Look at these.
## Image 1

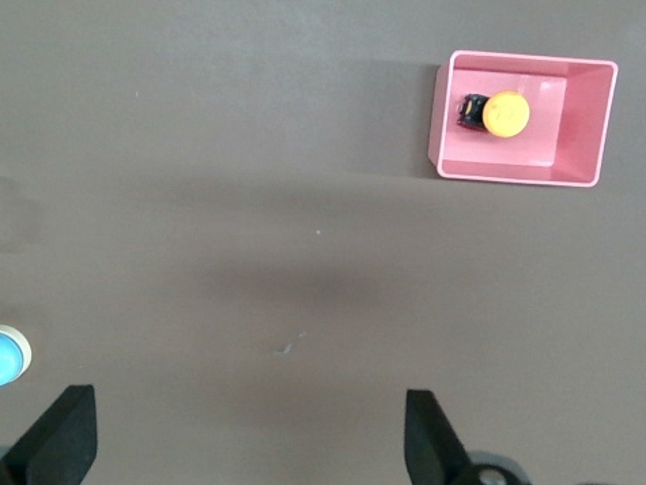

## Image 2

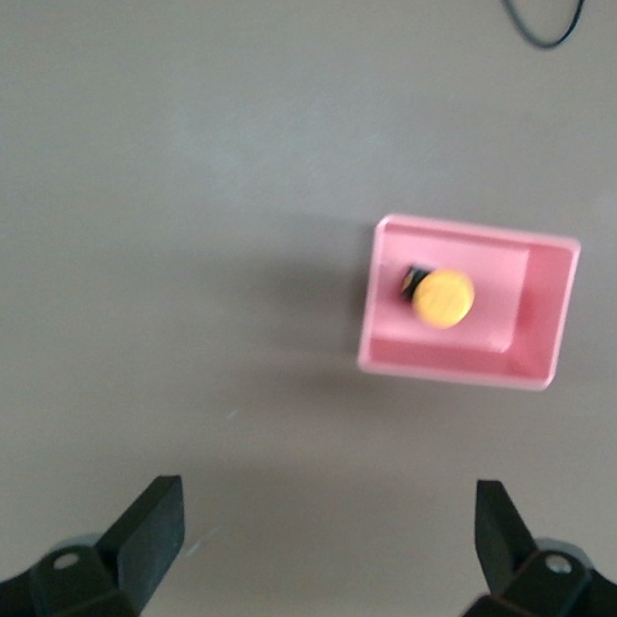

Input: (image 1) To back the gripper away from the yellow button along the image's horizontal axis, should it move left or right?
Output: left
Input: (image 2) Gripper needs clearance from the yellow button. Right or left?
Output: left
